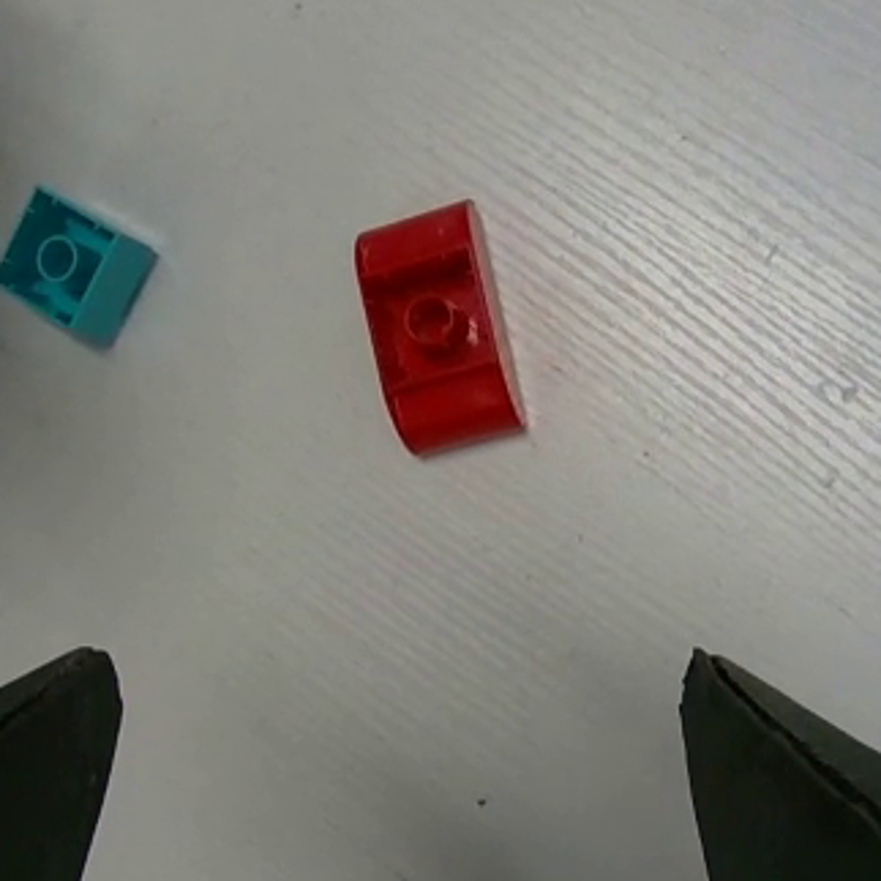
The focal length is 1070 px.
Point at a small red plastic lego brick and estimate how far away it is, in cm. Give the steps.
Pixel: (426, 279)
Endpoints: (412, 219), (461, 442)
Apparent size = sqrt((461 - 412)^2 + (442 - 219)^2) = 228 px
Actual size: about 5.9 cm
Depth = focal length * actual size / apparent size = 1070 * 5.9 / 228 = 27.7 cm
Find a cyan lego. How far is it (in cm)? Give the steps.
Pixel: (69, 265)
Endpoints: (13, 235), (132, 302)
Apparent size = sqrt((132 - 13)^2 + (302 - 235)^2) = 137 px
Actual size: about 3.8 cm
Depth = focal length * actual size / apparent size = 1070 * 3.8 / 137 = 29.7 cm
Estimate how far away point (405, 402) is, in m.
0.280
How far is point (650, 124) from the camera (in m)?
0.280
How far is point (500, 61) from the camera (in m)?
0.289
